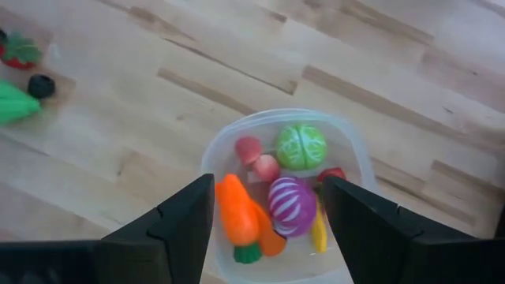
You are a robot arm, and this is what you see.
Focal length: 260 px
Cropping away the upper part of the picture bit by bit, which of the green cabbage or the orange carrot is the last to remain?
the orange carrot
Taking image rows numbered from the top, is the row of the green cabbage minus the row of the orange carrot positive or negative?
negative
